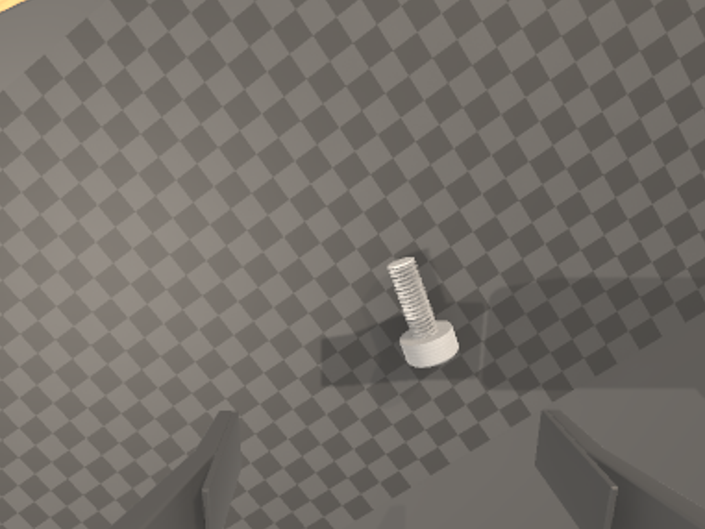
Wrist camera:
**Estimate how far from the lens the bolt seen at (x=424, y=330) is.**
Roughly 191 millimetres.

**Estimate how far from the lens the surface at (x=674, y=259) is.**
Roughly 208 millimetres.

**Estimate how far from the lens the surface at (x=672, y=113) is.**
Roughly 197 millimetres.

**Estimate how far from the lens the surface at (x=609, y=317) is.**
Roughly 211 millimetres.

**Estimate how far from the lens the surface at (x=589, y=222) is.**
Roughly 203 millimetres.

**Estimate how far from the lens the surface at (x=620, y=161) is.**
Roughly 200 millimetres.

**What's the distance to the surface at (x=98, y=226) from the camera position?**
Roughly 195 millimetres.

